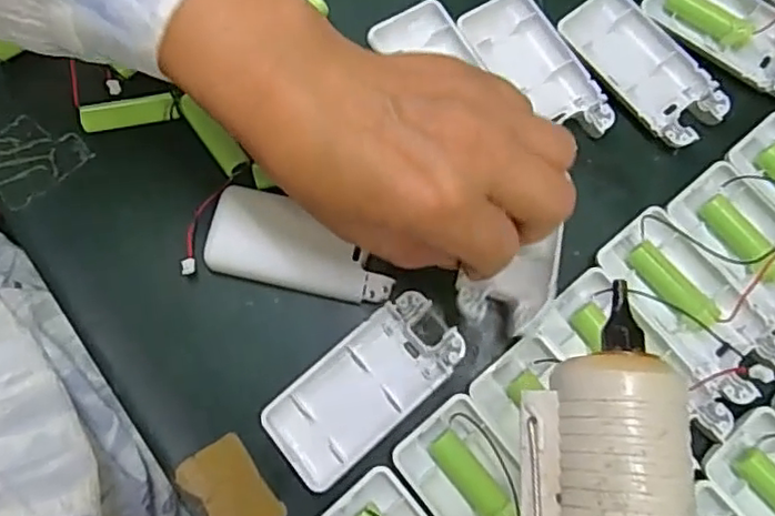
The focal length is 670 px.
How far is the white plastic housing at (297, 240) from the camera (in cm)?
33.6
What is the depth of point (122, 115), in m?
0.354
